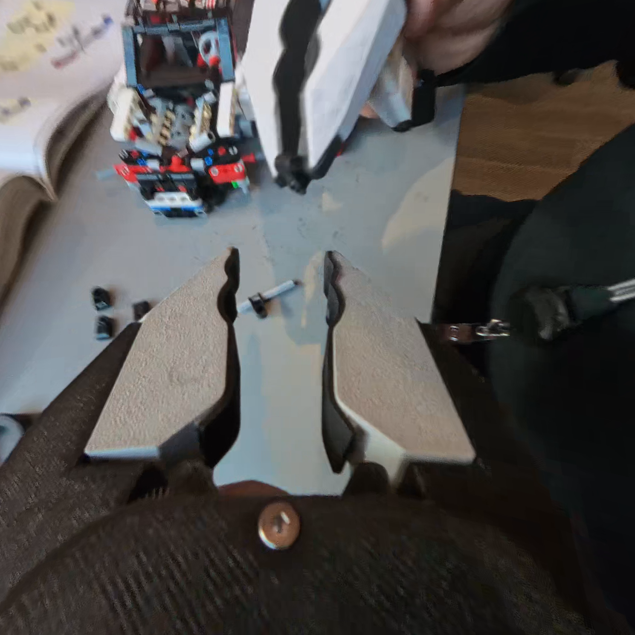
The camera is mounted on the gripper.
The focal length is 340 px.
**So how far away from us is pixel (526, 106) in this picture?
A) 211.1 cm
B) 109.9 cm
C) 29.8 cm
D) 57.2 cm**
B)

**The axle pin @ (268, 297): how much farther than pixel (189, 347)?
A) 26.3 cm
B) 2.9 cm
C) 6.1 cm
D) 12.6 cm**
D)

**Camera distance of pixel (334, 71)?
A) 20.5 cm
B) 10.3 cm**
B)

**From the camera, how far is pixel (137, 203)?
A) 23.4 cm
B) 33.4 cm
C) 16.5 cm**
A)

